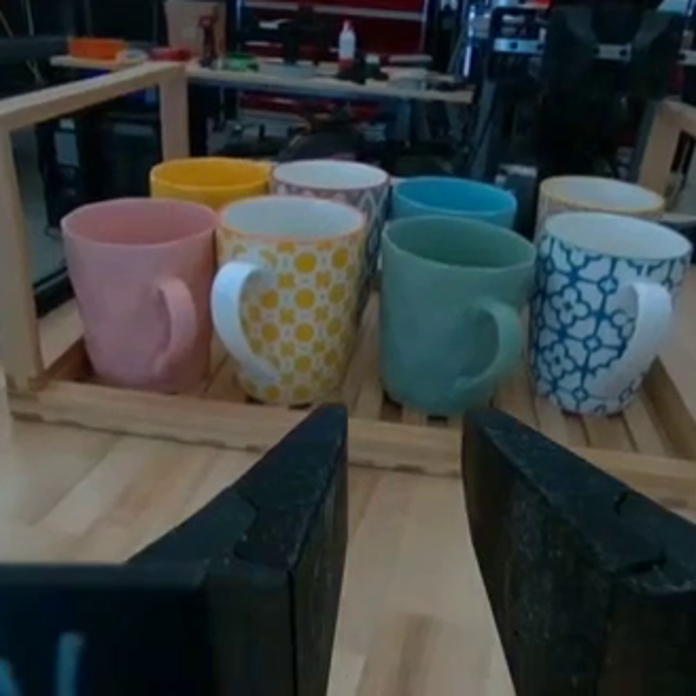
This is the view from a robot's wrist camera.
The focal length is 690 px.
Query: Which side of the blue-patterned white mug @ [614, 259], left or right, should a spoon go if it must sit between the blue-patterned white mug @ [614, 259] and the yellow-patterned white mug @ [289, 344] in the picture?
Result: Left
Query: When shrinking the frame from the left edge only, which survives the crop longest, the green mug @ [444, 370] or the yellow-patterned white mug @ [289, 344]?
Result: The green mug
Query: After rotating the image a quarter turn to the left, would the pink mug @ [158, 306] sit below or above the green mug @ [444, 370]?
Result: Below
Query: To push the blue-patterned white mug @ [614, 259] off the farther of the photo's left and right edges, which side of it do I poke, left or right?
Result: Right
